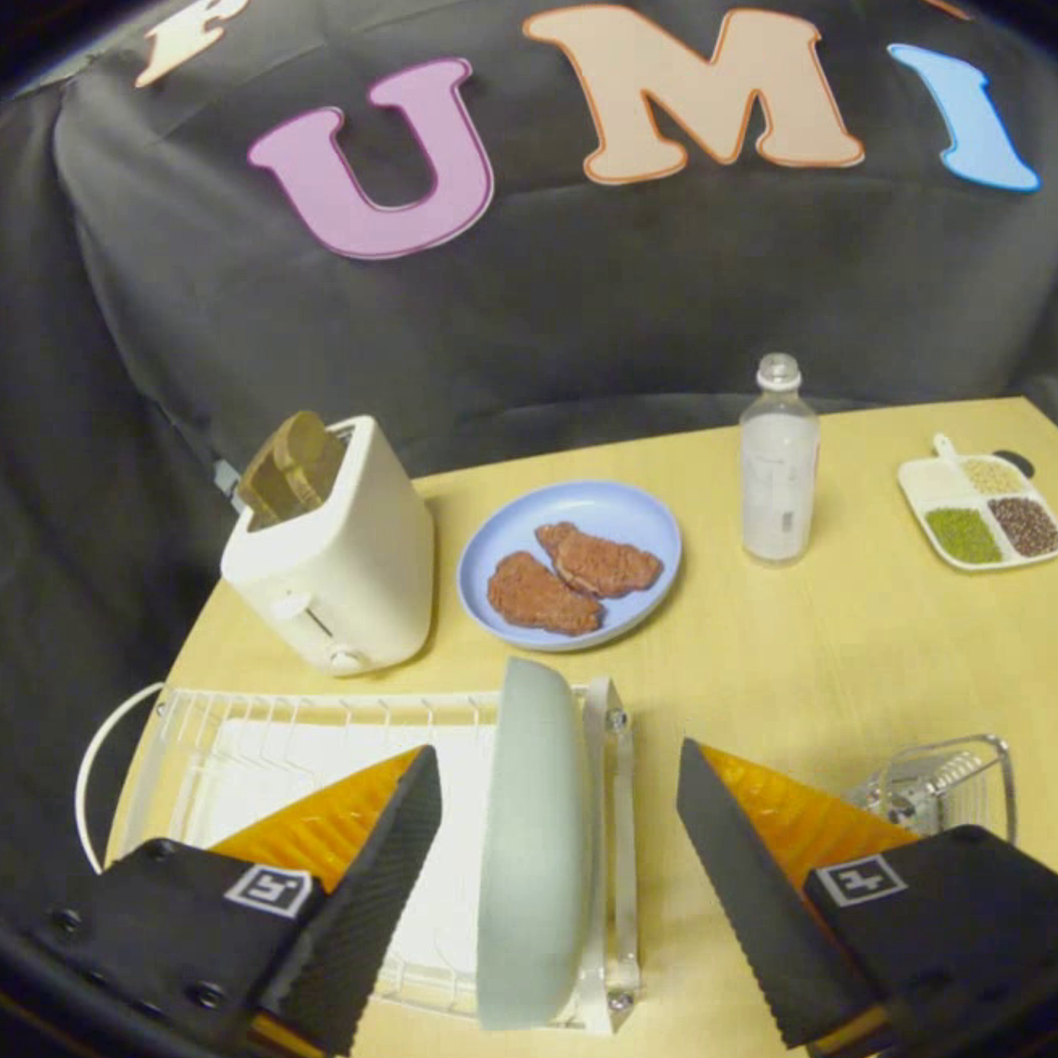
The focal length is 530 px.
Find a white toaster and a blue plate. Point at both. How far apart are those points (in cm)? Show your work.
White toaster: pixel (331, 573), depth ≈ 34.6 cm
Blue plate: pixel (610, 508), depth ≈ 50.0 cm
Offset across the image ≈ 21.6 cm
Depth offset = 50.0 − 34.6 = 15.4 cm
Distance = √(offset across the image² + depth offset²) = √(21.6² + 15.4²) = 26.5 cm
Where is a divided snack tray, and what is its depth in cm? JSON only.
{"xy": [953, 484], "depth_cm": 40.9}
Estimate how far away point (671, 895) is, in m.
0.241
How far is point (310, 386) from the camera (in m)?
0.677
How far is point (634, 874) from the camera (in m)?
0.251
